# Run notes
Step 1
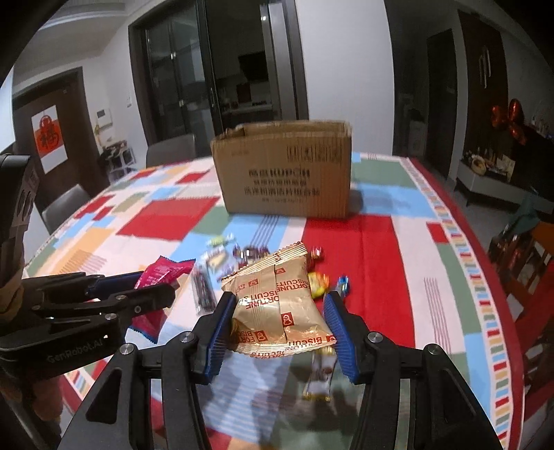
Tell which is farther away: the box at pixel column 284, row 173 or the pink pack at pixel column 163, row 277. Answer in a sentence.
I think the box.
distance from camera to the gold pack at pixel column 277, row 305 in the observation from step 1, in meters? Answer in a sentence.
Its depth is about 0.104 m.
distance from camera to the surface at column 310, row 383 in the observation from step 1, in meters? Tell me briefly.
0.168 m or so.
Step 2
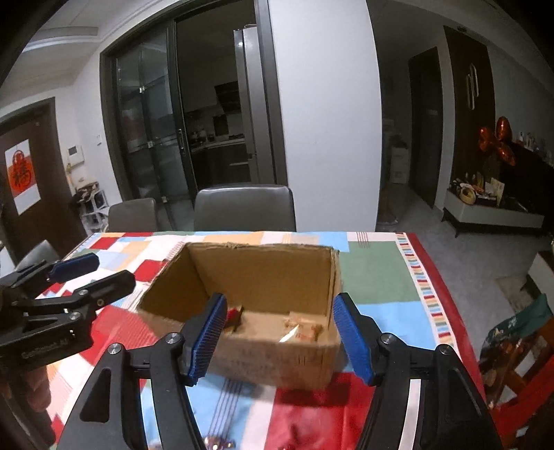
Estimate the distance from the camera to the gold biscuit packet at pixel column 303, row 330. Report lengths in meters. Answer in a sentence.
The camera is 0.322 m from the gold biscuit packet at pixel column 303, row 330.
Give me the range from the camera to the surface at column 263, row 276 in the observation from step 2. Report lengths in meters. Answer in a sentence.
The depth is 0.325 m.
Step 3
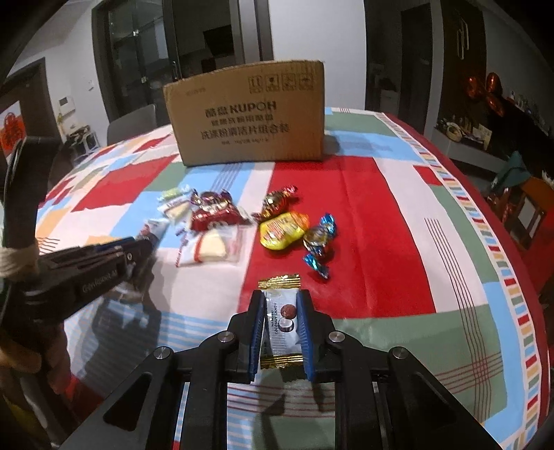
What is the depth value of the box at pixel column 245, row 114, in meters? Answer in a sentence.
Its depth is about 0.255 m.
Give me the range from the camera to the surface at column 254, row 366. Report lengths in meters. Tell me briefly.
0.069 m.
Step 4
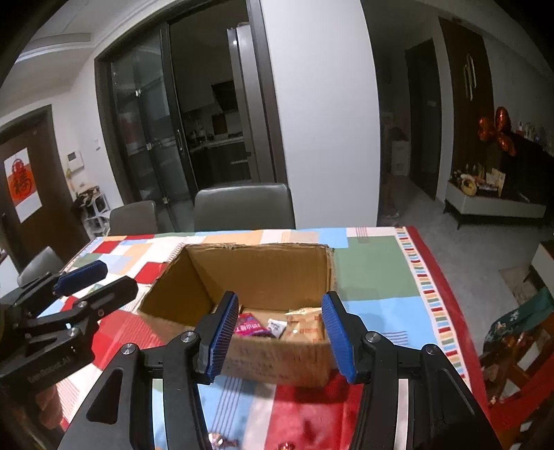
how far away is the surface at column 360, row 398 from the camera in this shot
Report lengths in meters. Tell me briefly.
Estimated at 0.222 m.
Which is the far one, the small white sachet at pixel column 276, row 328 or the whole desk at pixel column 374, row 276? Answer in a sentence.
The whole desk is the more distant one.
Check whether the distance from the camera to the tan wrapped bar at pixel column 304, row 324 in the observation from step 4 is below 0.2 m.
no
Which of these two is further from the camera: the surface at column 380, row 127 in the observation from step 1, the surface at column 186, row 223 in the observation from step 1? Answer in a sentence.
I'd go with the surface at column 380, row 127 in the observation from step 1.
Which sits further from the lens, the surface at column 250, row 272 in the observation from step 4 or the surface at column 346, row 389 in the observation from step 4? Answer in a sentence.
It's the surface at column 250, row 272 in the observation from step 4.
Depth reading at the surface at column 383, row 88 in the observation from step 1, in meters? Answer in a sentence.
It's about 1.014 m away.
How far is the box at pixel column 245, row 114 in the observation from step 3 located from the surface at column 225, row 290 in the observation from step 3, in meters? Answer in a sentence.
It comes to 0.230 m.
